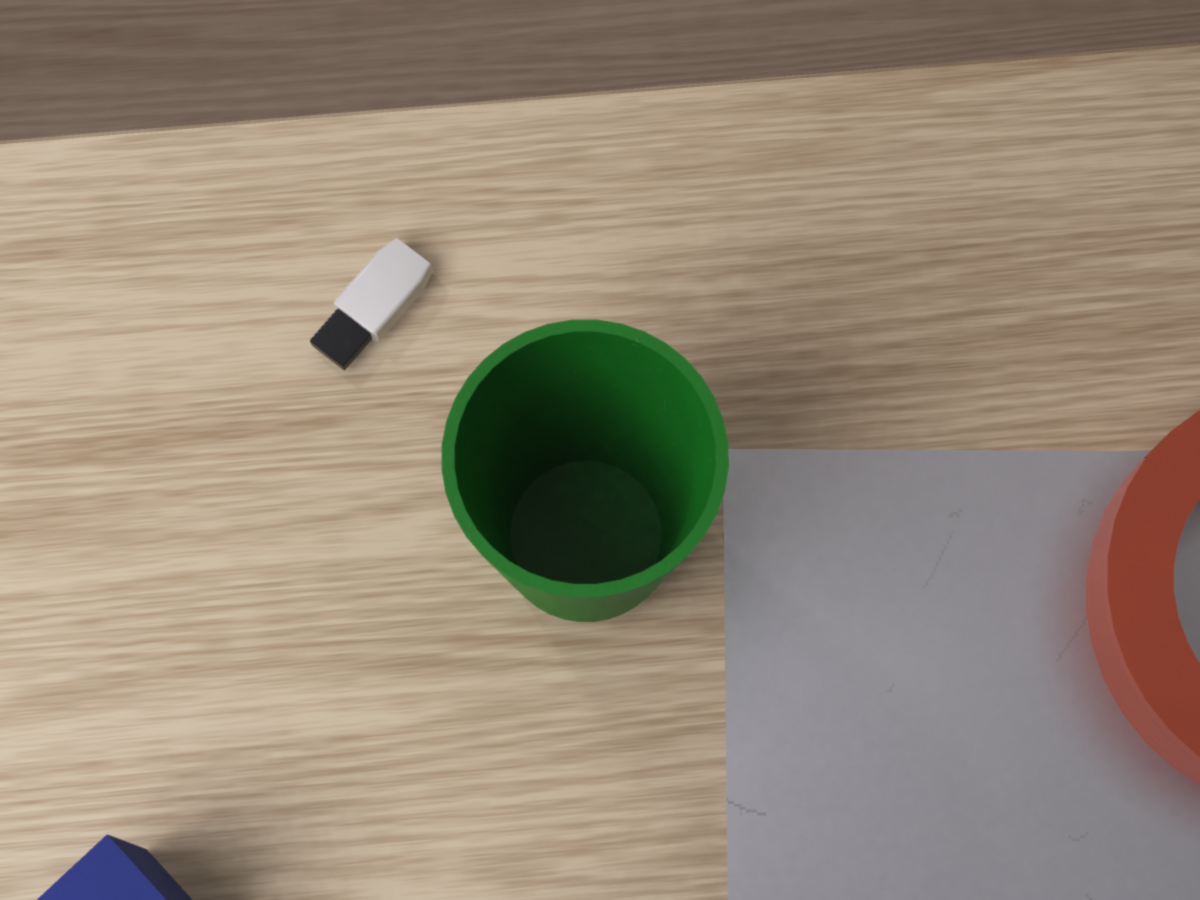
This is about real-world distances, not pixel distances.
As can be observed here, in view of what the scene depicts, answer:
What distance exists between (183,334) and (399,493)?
75 mm

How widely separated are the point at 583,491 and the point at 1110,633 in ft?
0.46

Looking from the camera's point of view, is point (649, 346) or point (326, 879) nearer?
point (649, 346)

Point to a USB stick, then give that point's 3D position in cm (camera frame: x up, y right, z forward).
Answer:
(372, 302), at (4.0, -6.2, 56.8)

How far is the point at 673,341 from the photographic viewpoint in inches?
22.62

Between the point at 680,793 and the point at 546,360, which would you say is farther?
the point at 680,793

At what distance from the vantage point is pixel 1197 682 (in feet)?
1.73

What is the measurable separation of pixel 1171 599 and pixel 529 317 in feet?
0.61

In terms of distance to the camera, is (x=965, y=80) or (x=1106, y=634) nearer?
(x=1106, y=634)

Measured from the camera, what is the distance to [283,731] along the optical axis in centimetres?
54.6

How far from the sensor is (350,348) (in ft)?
1.86

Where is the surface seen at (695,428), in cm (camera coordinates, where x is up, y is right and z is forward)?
(0.5, 2.3, 49.5)

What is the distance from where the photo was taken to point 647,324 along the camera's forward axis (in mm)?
576

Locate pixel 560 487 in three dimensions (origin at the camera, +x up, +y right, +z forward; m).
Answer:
(-0.010, -0.011, 0.559)

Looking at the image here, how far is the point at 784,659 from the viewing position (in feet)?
1.81

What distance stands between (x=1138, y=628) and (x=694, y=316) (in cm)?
14.5

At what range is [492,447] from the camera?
0.52m

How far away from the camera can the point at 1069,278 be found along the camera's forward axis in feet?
1.90
